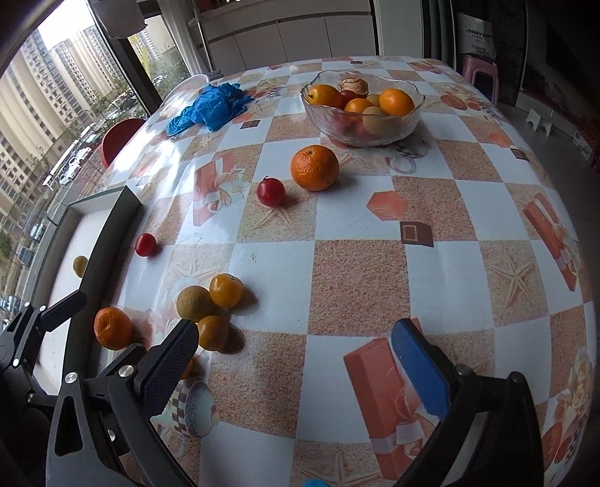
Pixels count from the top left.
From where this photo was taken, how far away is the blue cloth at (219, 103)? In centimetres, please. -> 27.6 centimetres
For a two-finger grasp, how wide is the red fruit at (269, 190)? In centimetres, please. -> 2.3 centimetres
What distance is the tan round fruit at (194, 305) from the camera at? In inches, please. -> 5.3 inches
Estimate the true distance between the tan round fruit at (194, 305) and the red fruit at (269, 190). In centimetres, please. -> 10.0 centimetres
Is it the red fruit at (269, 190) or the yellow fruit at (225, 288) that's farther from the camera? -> the red fruit
